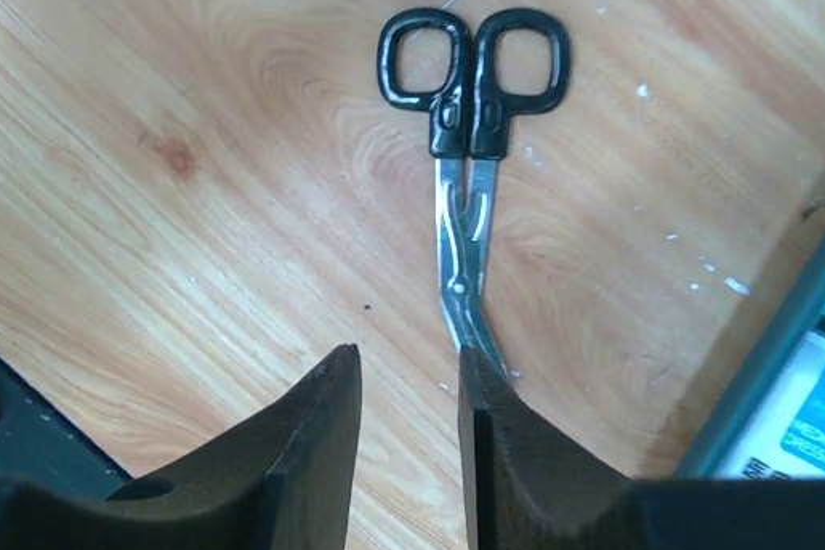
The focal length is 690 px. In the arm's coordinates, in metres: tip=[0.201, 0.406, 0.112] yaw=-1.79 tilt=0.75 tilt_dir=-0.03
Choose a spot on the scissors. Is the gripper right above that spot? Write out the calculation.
Scissors: pixel (468, 106)
Spot straight below the gripper: (462, 294)
Error right in the picture ≈ 0.001 m
Error up in the picture ≈ 0.063 m
Picture right, in the arm's axes = (cos(yaw), sin(yaw)) = (cos(-1.79), sin(-1.79)) = (-0.217, -0.976)
Picture up, in the arm's axes = (-sin(yaw), cos(yaw)) = (0.976, -0.217)
Move = error right × picture right + error up × picture up = 0.001 × (-0.217, -0.976) + 0.063 × (0.976, -0.217) = (0.061, -0.015) m
New position = tip + move = (0.201, 0.406) + (0.061, -0.015) = (0.262, 0.391) m
Length of the move = √(0.061² + (-0.015)²) = 0.063 m
Lined up (within 0.02 m)? 0.063 ≥ 0.02, so no
